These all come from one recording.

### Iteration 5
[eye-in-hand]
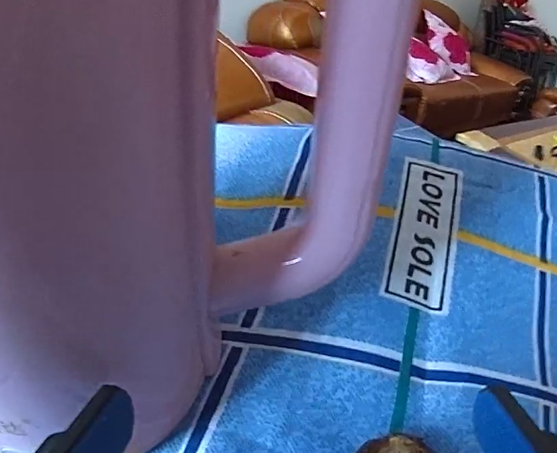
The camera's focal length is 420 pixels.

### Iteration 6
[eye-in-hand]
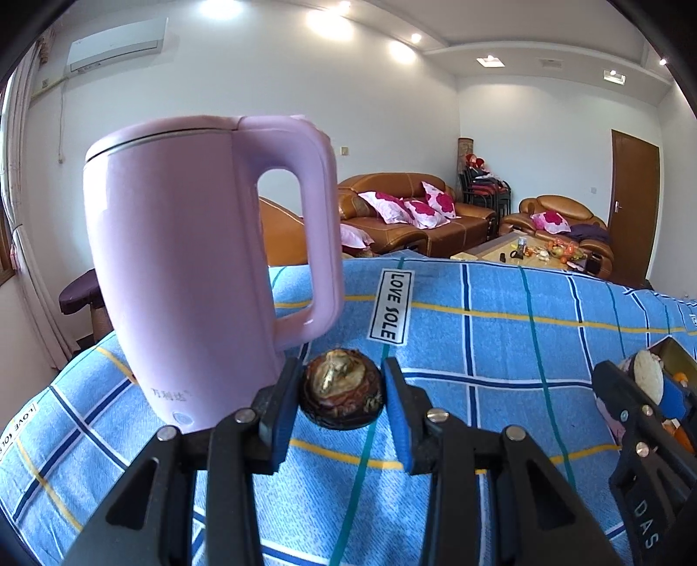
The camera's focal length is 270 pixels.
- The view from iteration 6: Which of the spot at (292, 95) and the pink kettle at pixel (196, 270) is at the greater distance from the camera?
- the spot at (292, 95)
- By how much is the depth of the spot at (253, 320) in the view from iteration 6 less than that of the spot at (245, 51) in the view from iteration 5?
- 44.2 in
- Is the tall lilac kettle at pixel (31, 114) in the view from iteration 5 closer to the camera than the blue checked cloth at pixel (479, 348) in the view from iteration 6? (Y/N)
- Y
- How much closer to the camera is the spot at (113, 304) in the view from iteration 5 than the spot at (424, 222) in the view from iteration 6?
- 82.8 in
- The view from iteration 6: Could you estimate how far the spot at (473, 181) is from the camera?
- 125.6 in
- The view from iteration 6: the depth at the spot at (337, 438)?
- 6.8 in
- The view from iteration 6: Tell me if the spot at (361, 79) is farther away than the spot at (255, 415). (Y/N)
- Y
